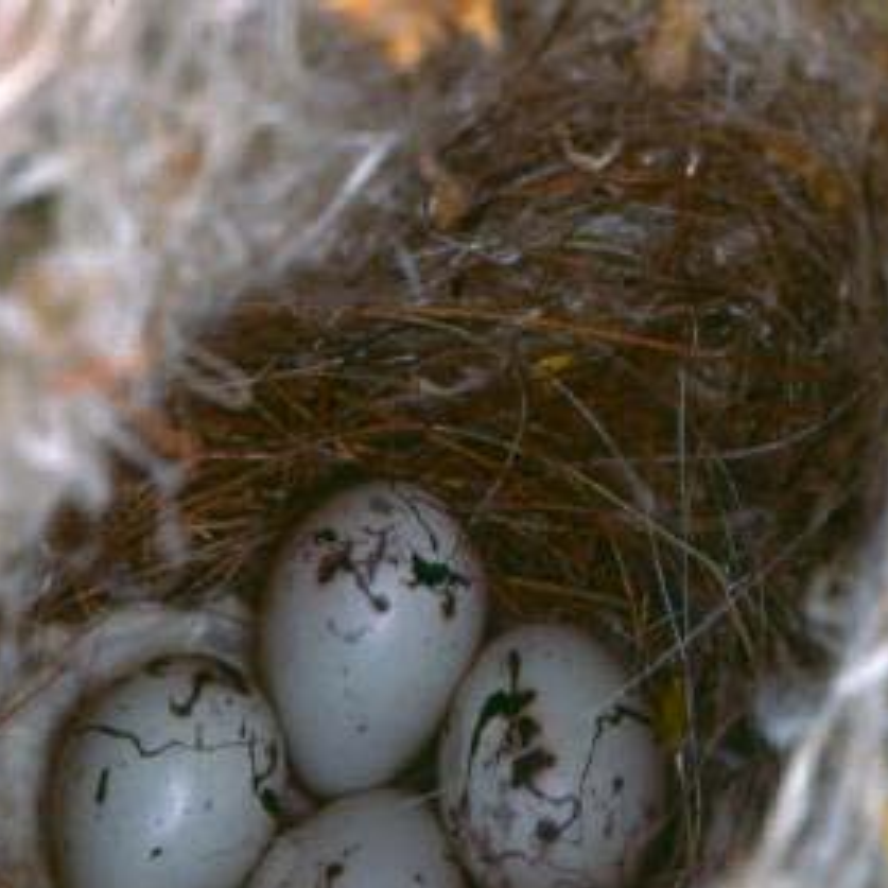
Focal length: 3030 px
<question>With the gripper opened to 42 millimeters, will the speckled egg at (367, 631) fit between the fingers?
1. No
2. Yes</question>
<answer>2. Yes</answer>
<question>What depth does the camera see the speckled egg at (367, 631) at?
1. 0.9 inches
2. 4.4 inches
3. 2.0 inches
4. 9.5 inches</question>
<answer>4. 9.5 inches</answer>
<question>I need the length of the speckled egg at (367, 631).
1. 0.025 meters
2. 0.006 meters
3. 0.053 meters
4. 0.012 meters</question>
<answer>1. 0.025 meters</answer>
